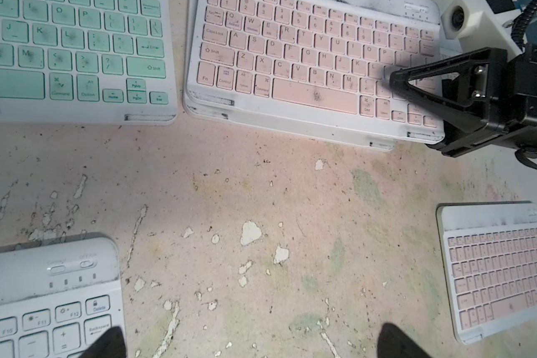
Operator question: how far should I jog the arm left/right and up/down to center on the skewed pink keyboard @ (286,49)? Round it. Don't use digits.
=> Three centimetres right and six centimetres up
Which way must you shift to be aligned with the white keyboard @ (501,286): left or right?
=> Right
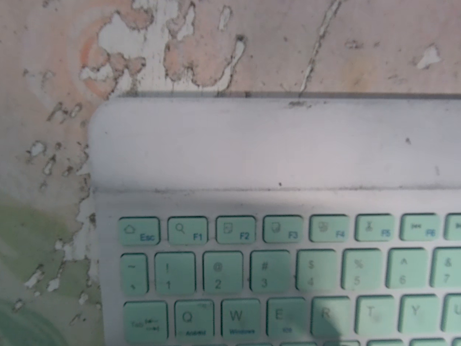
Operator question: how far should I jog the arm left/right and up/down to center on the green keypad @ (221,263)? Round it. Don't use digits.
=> Zero centimetres left and three centimetres up
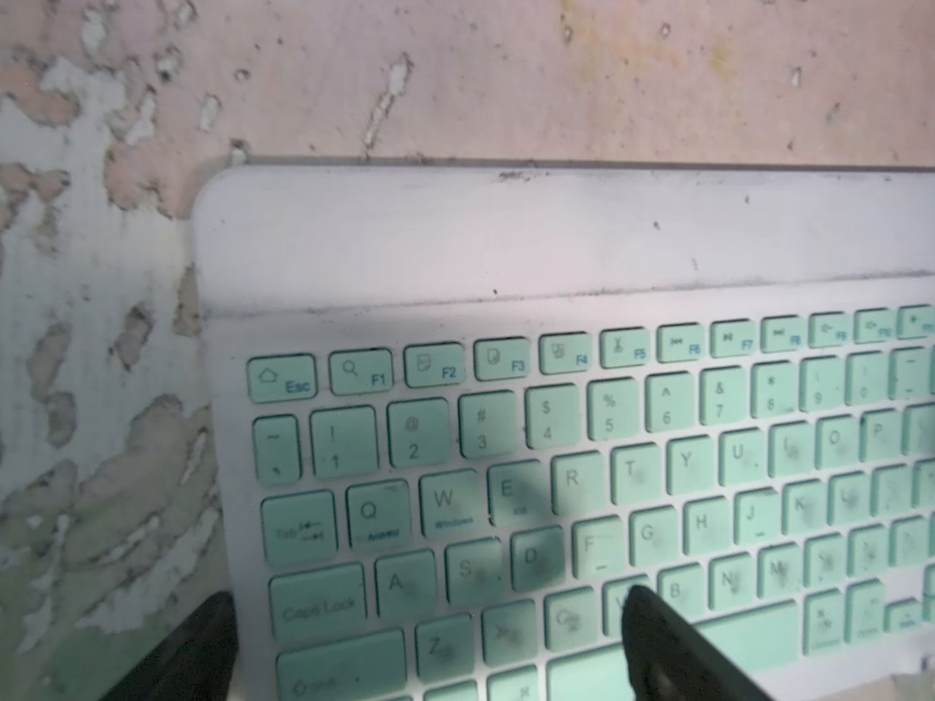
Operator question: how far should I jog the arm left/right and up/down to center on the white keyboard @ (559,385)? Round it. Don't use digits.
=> Three centimetres right and three centimetres up
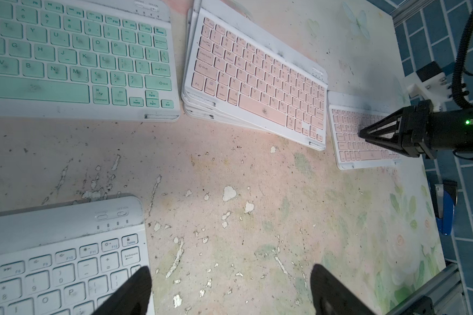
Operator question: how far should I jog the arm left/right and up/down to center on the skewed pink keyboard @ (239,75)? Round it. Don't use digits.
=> One centimetre right and seven centimetres up
